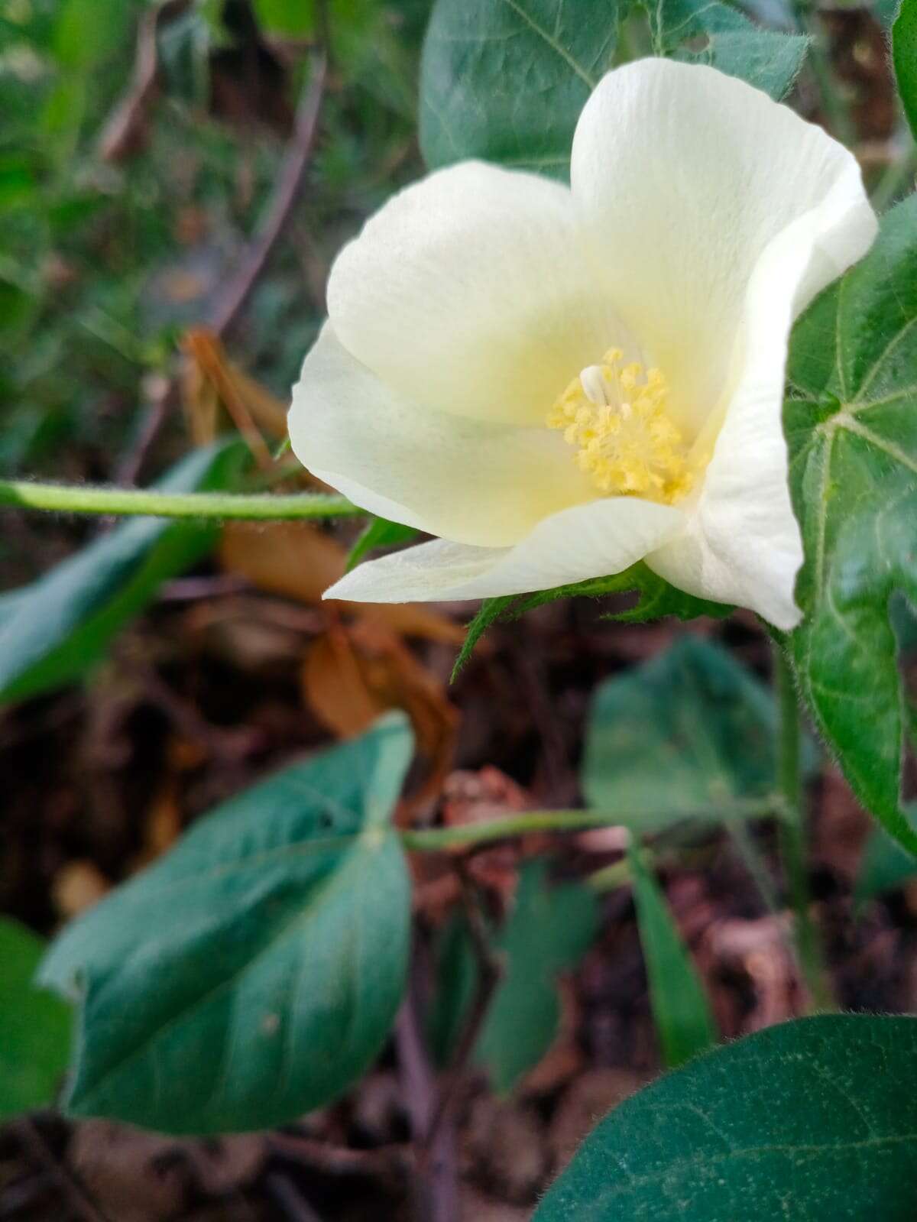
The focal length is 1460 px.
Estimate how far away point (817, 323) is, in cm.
16.0
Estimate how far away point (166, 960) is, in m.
0.219
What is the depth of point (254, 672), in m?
0.347
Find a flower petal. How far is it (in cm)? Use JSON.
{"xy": [753, 436], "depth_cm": 14.5}
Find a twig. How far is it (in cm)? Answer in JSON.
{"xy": [277, 201], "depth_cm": 30.5}
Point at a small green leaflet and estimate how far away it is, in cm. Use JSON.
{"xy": [250, 952], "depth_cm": 22.5}
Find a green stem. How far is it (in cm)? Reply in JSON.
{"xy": [562, 822], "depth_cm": 23.9}
